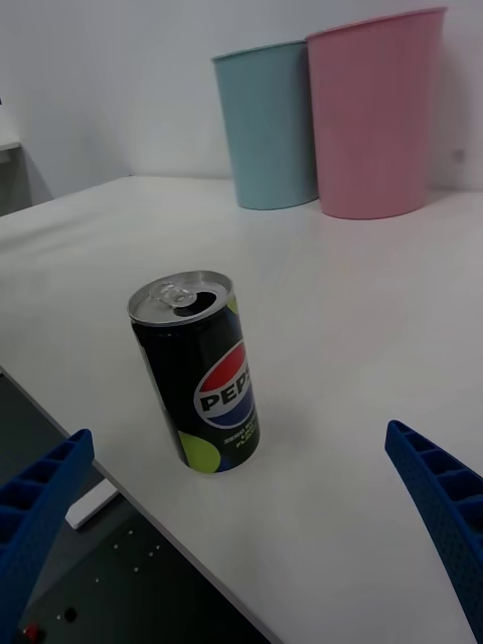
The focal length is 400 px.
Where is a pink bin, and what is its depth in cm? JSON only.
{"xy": [372, 99], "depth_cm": 45.8}
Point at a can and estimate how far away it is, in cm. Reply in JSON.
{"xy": [191, 340], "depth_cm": 17.5}
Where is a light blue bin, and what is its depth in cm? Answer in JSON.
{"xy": [266, 106], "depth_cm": 55.6}
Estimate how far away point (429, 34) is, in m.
0.431
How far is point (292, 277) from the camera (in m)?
0.421
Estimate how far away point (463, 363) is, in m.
0.266
